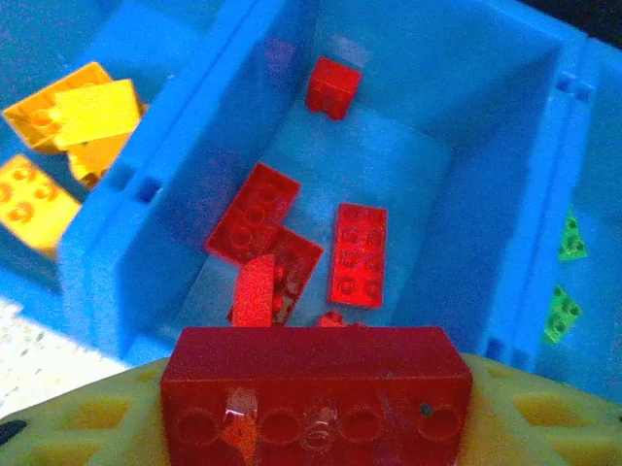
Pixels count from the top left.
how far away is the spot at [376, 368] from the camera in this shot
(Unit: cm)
about 7.7 centimetres
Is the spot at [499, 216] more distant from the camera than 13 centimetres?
yes
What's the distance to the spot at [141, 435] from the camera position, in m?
about 0.063 metres
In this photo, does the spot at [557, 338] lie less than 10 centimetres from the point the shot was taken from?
no
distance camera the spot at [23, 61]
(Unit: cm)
about 24.3 centimetres
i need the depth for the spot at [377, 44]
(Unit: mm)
about 237 millimetres
